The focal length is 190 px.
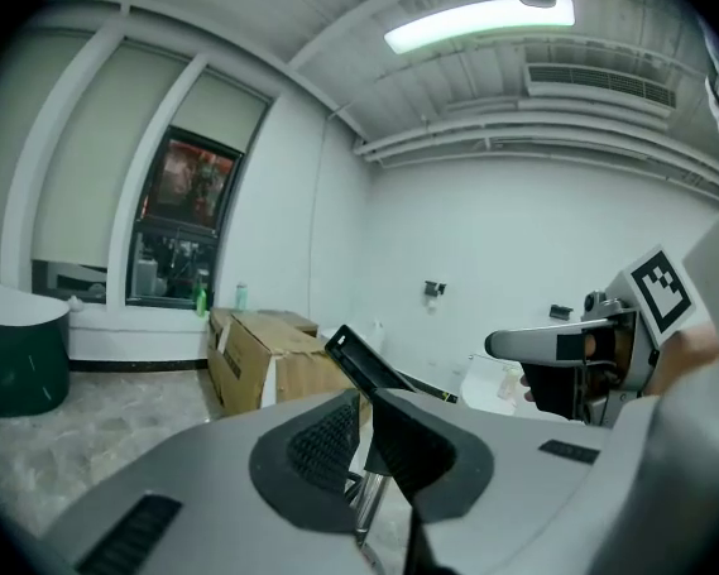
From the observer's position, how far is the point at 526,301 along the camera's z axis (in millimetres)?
1266

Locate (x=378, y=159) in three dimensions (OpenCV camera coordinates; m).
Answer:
(0.236, -1.661, 2.222)

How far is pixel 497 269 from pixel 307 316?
188.1cm

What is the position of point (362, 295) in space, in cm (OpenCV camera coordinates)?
(3.0, 9.1, 228.3)

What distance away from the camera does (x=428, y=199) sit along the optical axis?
1897 millimetres

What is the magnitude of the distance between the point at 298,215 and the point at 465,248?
1.598 meters

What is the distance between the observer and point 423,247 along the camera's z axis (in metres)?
1.884

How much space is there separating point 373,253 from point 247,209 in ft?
4.627

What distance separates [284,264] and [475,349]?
1.886 m

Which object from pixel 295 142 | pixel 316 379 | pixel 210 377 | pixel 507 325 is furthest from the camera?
pixel 295 142

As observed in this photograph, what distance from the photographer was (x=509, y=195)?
4.578ft

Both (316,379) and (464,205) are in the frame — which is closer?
(316,379)

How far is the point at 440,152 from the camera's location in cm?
184.9

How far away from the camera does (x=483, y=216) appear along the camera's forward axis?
1.546 meters

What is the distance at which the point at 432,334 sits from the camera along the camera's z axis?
5.660 ft

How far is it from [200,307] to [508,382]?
2207 mm

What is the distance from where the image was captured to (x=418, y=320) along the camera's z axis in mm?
1827

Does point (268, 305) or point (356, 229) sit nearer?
point (268, 305)

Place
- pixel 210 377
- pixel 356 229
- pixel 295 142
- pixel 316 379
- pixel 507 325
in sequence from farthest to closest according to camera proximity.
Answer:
pixel 356 229 > pixel 295 142 > pixel 507 325 > pixel 210 377 > pixel 316 379

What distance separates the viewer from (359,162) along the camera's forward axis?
2.177 metres

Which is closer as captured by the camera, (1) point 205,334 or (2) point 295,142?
(1) point 205,334

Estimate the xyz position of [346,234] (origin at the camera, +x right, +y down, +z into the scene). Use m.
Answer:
(-0.149, -0.627, 2.207)

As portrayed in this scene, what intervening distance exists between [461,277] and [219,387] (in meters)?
2.051
